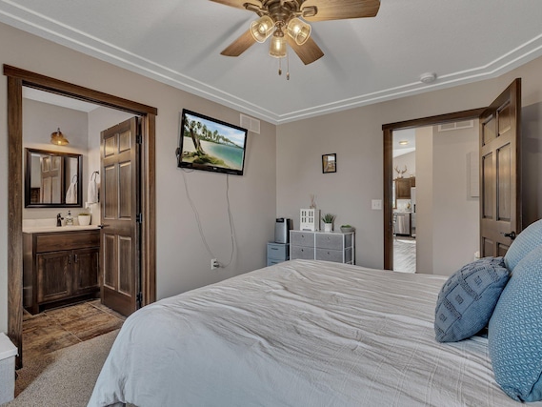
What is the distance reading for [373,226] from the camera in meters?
3.66

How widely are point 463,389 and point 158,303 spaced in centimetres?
129

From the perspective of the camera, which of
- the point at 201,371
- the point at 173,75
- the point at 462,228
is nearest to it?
the point at 201,371

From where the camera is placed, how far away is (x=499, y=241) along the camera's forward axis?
246 centimetres

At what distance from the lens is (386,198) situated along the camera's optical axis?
3.53 meters

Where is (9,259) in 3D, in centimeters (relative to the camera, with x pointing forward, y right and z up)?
(206, -186, -40)

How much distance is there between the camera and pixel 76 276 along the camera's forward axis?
11.8 ft

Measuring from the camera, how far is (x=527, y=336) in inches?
29.0

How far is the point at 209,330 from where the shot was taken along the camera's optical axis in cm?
112

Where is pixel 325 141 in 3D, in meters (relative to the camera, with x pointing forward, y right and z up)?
(4.12, 0.79, 0.90)

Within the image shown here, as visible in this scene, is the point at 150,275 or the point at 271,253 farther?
the point at 271,253

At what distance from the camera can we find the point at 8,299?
2.05m

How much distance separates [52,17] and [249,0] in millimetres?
1549

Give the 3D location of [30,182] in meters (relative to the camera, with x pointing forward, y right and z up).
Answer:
(3.81, -3.17, 0.28)

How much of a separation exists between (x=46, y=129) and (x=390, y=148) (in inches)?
180

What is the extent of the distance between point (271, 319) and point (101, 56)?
105 inches

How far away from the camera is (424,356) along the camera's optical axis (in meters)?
0.92

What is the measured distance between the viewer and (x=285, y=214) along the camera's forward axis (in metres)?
4.52

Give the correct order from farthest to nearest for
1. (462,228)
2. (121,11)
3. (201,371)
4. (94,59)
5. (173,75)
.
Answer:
(462,228)
(173,75)
(94,59)
(121,11)
(201,371)

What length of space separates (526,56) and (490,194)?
1269mm

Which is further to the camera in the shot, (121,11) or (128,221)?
(128,221)

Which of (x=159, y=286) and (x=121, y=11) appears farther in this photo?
(x=159, y=286)

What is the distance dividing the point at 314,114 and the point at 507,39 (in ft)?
7.38
